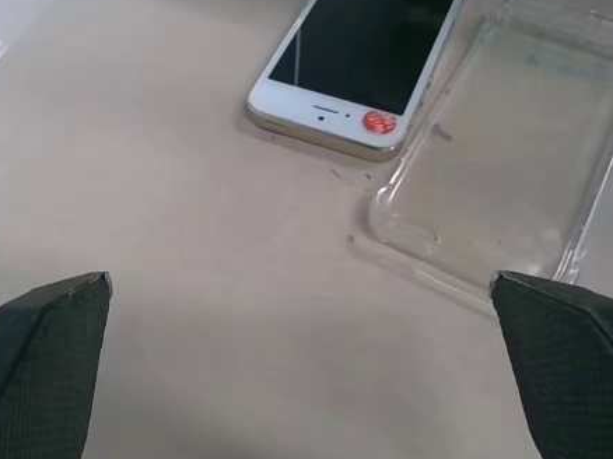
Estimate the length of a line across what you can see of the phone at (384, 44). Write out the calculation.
Actual span ~ 5.3 cm
Endpoints: (302, 11), (436, 65)
Span in the image = sqrt((436 - 302)**2 + (65 - 11)**2) = 144 px
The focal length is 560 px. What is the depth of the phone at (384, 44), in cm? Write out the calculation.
Distance = focal length * actual span / span in the image = 560 * 5.3 / 144 = 20.6 cm
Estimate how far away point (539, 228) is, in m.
0.157
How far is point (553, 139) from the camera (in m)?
0.173
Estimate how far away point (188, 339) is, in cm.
14.4
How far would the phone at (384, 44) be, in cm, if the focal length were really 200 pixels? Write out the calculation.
Distance = focal length * actual span / span in the image = 200 * 5.3 / 144 = 7.4 cm
